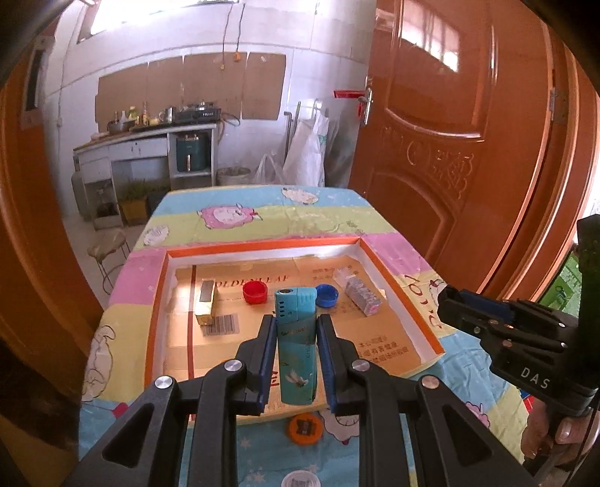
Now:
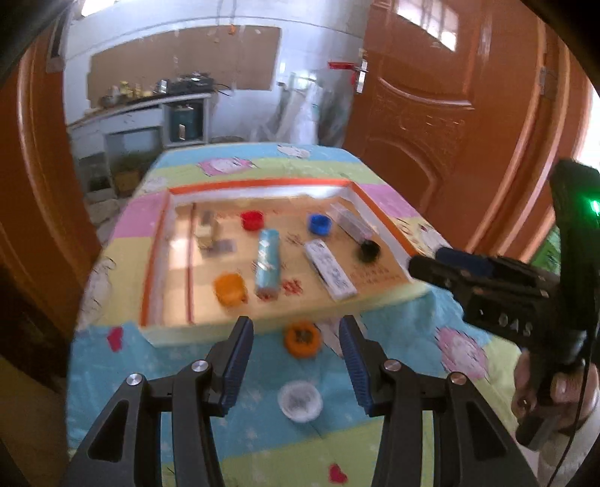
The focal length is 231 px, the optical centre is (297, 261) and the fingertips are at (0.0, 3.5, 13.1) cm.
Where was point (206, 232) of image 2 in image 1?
[205, 310]
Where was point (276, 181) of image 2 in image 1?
[280, 243]
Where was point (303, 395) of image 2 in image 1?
[304, 478]
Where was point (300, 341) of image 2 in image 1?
[302, 432]
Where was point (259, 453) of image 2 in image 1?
out of view
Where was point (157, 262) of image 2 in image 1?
[157, 336]
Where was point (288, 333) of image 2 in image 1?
[291, 425]
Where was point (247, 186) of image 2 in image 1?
[249, 249]
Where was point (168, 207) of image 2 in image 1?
[167, 271]
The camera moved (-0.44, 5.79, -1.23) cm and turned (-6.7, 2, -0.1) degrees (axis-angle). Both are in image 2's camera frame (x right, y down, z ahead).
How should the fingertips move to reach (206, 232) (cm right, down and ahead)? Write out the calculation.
Match in image 1: (205, 310)
Lens distortion: too large to triangulate
Depth by eye: about 24.2 cm
Right of the camera: about -10.1 cm
Down from the camera: about -3.2 cm
From the fingertips = (right, down, depth) - fingertips = (-10.1, -3.2, 24.2) - (0.0, 3.5, 13.1) = (-10.1, -6.7, 11.1) cm
Would the fingertips close on that exact spot? no
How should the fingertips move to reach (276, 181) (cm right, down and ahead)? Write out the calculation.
Match in image 1: (280, 243)
Lens distortion: too large to triangulate
Depth by eye: about 33.9 cm
Right of the camera: about -3.2 cm
Down from the camera: about -12.3 cm
From the fingertips = (right, down, depth) - fingertips = (-3.2, -12.3, 33.9) - (0.0, 3.5, 13.1) = (-3.2, -15.8, 20.8) cm
Would the fingertips close on that exact spot? no
